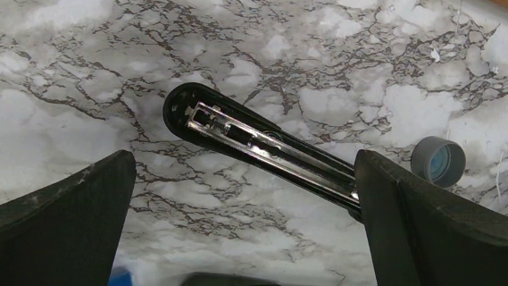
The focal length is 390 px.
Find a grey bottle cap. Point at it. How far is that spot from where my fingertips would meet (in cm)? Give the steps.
Where the fingertips would meet: pixel (246, 158), depth ~ 14.9 cm
Grey bottle cap: pixel (438, 158), depth ~ 25.3 cm
Ahead = object depth - fingertip depth = 25.3 - 14.9 = 10.4 cm
Right of the fingertips ~ 12.1 cm
Down from the fingertips ~ 1.3 cm
Total distance = sqrt(ahead**2 + right**2 + down**2) = sqrt(10.4**2 + 12.1**2 + 1.3**2) = 16.0 cm
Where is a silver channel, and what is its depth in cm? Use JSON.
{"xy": [223, 121], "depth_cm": 20.2}
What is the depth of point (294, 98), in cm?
22.5
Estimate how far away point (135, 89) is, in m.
0.196
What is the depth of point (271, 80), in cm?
21.9
